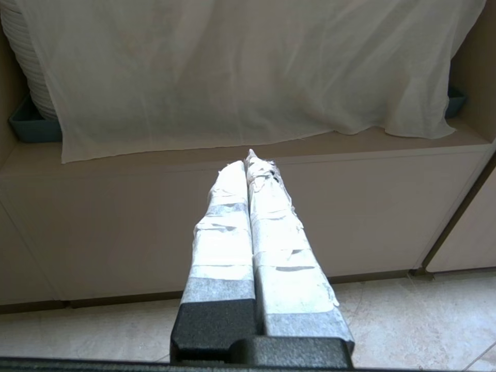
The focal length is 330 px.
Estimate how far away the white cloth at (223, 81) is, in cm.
53.0
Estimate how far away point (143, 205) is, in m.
0.584
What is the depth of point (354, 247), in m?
0.713
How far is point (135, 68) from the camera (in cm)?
51.4
